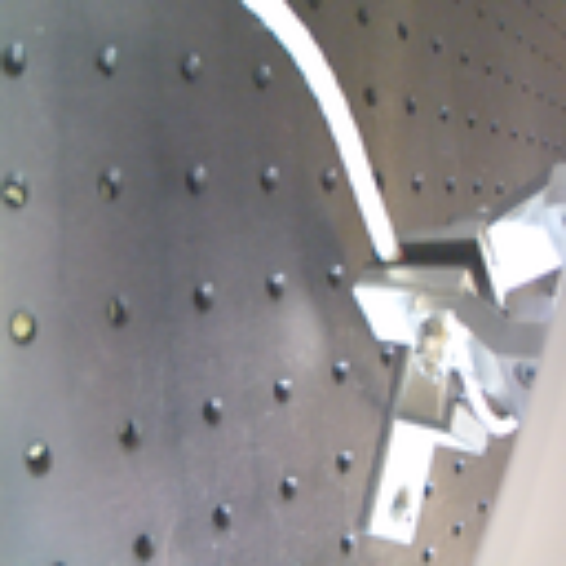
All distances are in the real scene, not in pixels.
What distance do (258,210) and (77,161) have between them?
0.06 metres

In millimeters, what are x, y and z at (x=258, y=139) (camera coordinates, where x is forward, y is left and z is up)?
(139, 6, 33)

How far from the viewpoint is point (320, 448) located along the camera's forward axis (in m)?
0.15

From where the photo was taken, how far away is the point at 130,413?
0.376 feet

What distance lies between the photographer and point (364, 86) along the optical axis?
0.547 feet

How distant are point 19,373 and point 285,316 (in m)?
0.08

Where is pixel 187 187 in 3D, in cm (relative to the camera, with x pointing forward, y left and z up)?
(12.6, 2.5, 2.0)

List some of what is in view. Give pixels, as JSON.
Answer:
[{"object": "cable", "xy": [342, 121]}]

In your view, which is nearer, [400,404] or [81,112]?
[81,112]

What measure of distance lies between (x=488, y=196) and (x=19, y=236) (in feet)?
0.69

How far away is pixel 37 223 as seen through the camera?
0.10 m

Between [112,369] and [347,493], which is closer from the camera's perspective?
[112,369]

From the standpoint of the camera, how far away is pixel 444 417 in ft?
0.51

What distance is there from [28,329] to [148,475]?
4.2 centimetres

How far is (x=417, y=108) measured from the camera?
0.19m

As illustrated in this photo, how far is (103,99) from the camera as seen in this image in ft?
0.36

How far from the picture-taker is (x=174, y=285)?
12.3 cm

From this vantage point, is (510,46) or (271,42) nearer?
(271,42)
